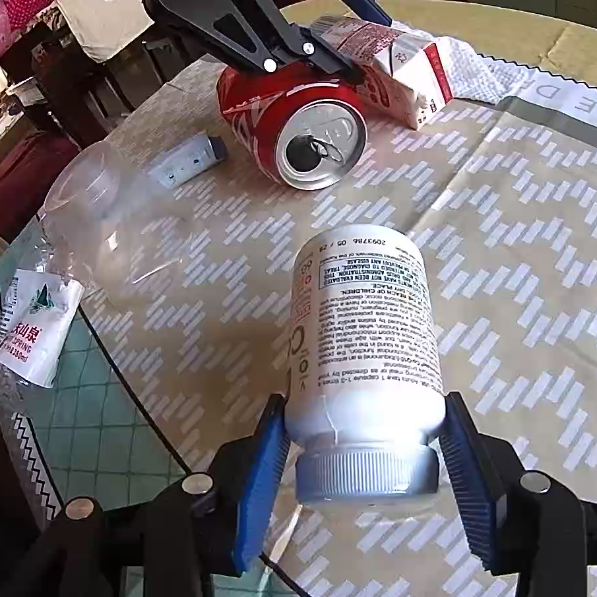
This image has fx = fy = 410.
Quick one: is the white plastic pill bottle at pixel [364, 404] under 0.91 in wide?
no
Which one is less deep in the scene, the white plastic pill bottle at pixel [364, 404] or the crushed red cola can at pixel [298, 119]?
The white plastic pill bottle is closer to the camera.
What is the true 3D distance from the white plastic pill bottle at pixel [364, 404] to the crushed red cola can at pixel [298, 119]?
Estimated: 15.4 cm.
